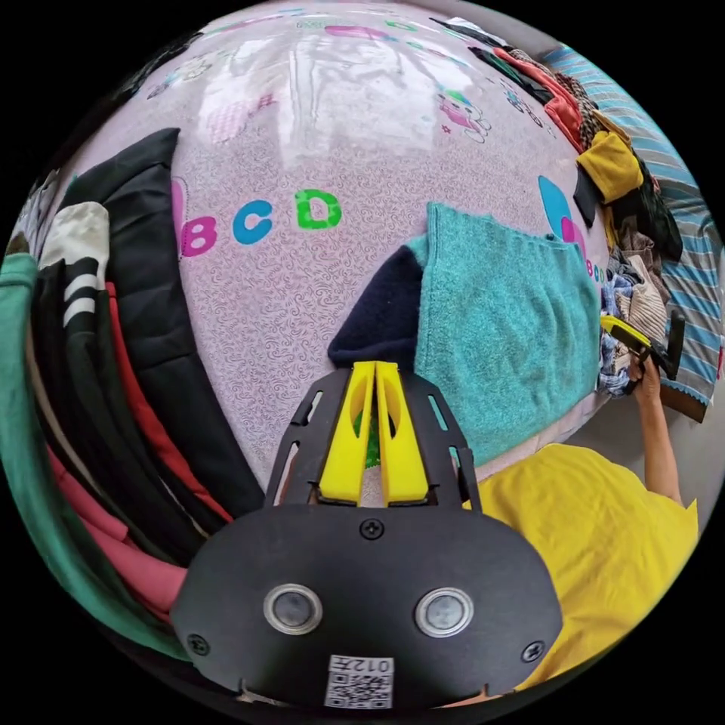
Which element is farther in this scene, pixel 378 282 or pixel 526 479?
pixel 526 479

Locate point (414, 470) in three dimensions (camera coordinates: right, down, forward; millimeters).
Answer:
(18, 35, 68)

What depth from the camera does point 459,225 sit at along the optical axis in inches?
6.68

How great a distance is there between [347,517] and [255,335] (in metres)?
0.16

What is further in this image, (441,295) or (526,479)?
(526,479)

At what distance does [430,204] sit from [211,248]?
0.21m

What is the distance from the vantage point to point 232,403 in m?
0.19

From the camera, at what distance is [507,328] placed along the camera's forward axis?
7.68 inches

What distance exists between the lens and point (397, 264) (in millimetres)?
170

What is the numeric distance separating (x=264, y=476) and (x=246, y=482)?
23 mm

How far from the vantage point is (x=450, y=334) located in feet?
0.55

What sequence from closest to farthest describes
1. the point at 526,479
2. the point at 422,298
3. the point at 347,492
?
1. the point at 347,492
2. the point at 422,298
3. the point at 526,479

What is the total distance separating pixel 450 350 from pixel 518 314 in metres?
0.12

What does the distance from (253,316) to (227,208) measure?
0.11 m

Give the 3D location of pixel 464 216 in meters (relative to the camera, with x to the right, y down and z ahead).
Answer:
(0.101, -0.155, 0.170)

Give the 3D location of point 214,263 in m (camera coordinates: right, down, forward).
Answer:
(-0.135, -0.095, 0.148)

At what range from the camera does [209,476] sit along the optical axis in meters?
0.18

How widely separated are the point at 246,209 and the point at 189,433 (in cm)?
21.6

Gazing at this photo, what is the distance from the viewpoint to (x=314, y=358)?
17.8 centimetres

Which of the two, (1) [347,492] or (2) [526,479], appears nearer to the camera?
(1) [347,492]

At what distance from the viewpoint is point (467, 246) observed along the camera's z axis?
17.6 centimetres

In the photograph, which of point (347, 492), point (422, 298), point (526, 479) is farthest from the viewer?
point (526, 479)

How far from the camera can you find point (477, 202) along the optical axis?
184 mm
